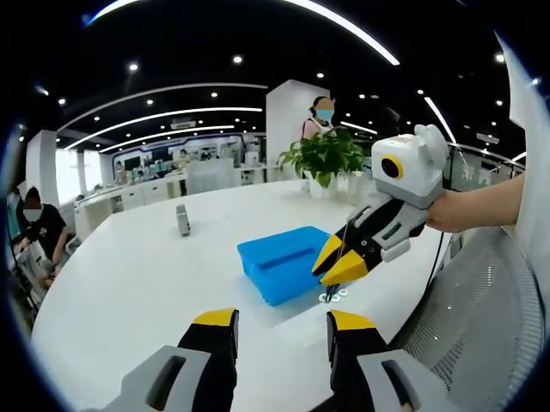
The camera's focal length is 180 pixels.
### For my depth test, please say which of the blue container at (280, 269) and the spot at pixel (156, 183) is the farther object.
I'd go with the spot at pixel (156, 183).

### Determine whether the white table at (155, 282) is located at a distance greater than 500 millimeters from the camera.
Nope

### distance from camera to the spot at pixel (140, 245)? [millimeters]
The spot at pixel (140, 245) sits about 403 millimeters away.

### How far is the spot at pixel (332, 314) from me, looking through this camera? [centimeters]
Its depth is about 9.4 centimeters.

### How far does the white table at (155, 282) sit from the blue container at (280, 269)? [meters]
About 0.251 meters.

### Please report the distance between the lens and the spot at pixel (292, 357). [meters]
About 0.164 meters from the camera.

